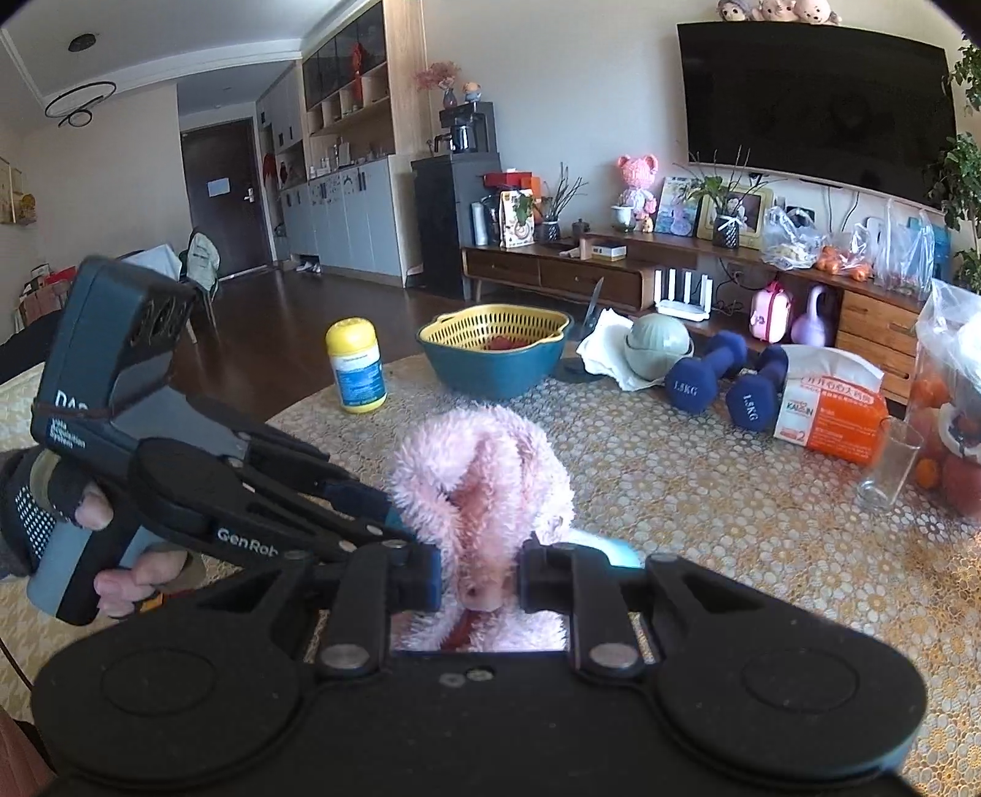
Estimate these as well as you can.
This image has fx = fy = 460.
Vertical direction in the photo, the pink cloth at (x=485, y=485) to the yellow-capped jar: up.
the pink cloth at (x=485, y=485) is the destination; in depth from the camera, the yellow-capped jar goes closer
